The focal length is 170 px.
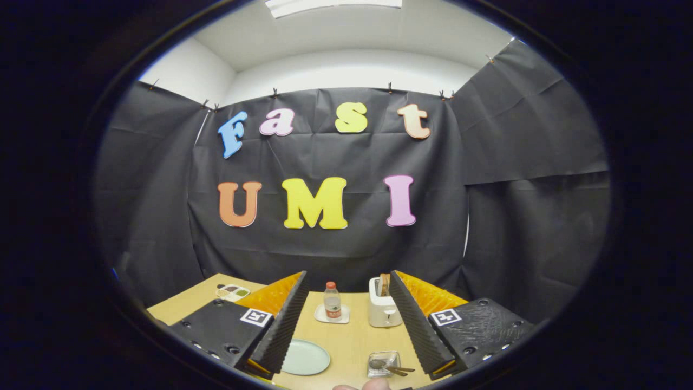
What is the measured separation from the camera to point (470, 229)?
0.801 meters

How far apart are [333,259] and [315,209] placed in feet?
1.038

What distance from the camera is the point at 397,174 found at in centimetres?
91.8

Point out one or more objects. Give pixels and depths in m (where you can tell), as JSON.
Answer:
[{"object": "table", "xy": [352, 338]}, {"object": "small bottle", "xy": [332, 302], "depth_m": 0.483}, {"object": "toaster", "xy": [383, 309], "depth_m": 0.429}, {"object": "plate", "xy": [305, 357]}, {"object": "wire cutlery holder", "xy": [384, 363]}, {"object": "little tray", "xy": [233, 292], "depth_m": 0.566}]

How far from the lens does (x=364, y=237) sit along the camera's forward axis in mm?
888

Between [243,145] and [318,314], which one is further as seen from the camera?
[243,145]

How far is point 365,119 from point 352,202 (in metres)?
0.571

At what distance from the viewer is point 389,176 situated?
921 mm

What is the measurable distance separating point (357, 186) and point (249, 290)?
0.870m

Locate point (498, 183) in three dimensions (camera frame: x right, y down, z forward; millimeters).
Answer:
(691, -77, 594)

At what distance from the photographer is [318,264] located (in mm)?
870

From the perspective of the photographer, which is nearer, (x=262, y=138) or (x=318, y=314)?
(x=318, y=314)

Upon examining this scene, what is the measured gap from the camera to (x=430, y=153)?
88.9 cm

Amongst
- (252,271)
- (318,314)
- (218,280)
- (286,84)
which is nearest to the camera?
(318,314)

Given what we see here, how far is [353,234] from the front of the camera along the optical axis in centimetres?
89.5

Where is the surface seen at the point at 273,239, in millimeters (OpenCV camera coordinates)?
(-433, 261, 877)

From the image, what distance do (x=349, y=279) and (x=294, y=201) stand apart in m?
0.578

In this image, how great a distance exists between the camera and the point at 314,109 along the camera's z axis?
94.1cm
